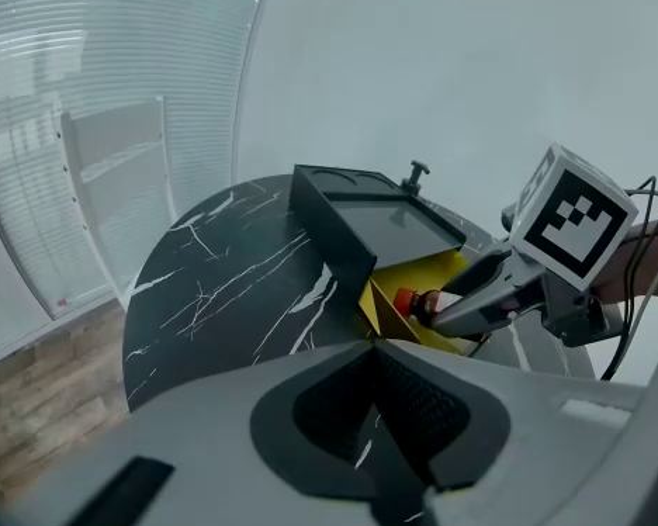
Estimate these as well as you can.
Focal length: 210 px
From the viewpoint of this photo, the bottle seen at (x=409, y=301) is 23 centimetres away.
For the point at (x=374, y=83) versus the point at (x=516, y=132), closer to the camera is the point at (x=516, y=132).
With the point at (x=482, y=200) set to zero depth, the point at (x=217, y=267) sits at -31 centimetres.
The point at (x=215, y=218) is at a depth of 33 centimetres.
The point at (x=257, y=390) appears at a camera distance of 7 centimetres.
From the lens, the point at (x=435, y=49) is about 44 centimetres away.
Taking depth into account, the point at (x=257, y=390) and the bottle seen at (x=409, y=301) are 20 centimetres apart.
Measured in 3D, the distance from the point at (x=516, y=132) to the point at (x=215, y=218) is 82 centimetres.
